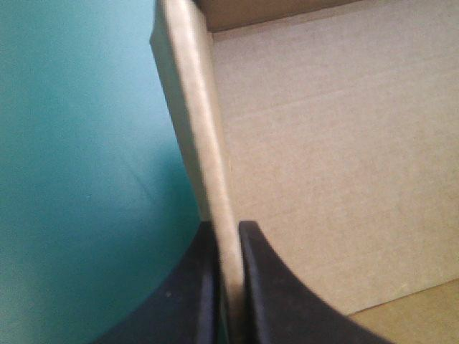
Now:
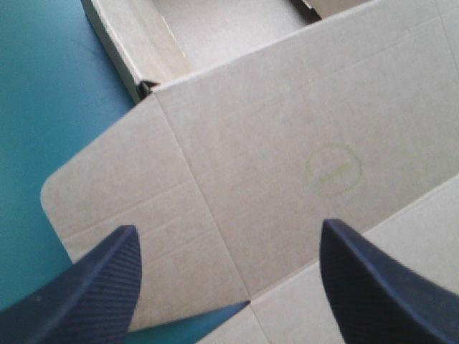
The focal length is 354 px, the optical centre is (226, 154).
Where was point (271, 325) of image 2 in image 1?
out of view
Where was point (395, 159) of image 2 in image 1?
out of view
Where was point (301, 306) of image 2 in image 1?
out of view
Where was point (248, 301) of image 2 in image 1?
out of view
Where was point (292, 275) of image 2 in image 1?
out of view
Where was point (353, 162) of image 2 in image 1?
out of view
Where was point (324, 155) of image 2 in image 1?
out of view
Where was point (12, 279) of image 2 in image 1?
out of view
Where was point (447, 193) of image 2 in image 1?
out of view
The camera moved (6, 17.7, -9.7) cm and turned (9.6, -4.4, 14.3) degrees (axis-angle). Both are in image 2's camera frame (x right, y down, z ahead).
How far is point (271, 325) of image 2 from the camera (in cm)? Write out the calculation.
In image 1: out of view, so can't triangulate
Depth ≈ 26.6 cm
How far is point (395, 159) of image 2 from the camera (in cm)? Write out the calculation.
In image 1: out of view, so can't triangulate
Depth ≈ 30.8 cm
